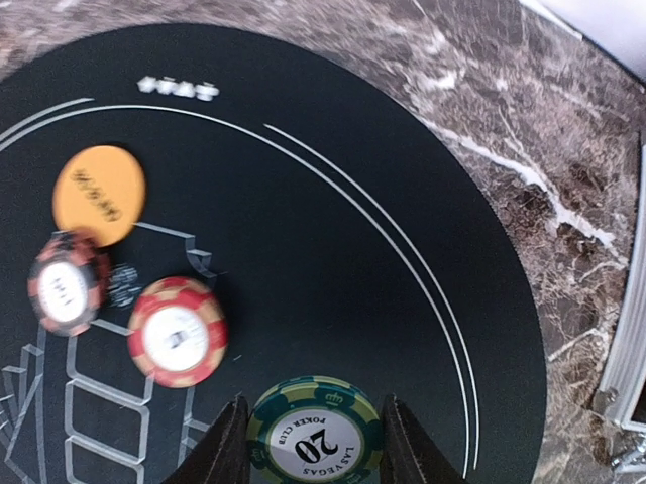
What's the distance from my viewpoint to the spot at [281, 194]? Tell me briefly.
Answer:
Its depth is about 0.147m.
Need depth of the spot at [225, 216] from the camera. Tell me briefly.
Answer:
Somewhere near 0.145m.
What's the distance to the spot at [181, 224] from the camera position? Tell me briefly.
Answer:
Looks like 0.144m.
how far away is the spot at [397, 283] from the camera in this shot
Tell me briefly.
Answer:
I'd say 0.148m.
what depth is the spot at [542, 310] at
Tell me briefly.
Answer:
Roughly 0.153m from the viewpoint.
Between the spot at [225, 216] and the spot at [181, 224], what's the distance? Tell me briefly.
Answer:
Somewhere around 0.020m.
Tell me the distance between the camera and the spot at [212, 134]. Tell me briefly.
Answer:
About 0.147m from the camera.
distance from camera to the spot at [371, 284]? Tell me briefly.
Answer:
About 0.147m from the camera.
